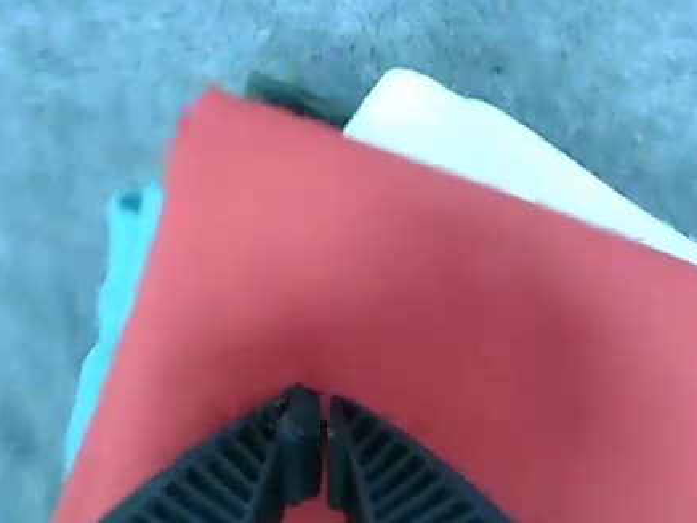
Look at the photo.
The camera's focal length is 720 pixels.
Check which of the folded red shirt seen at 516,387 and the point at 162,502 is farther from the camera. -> The folded red shirt seen at 516,387
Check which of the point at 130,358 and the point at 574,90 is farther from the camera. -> The point at 574,90
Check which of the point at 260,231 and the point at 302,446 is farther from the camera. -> The point at 260,231
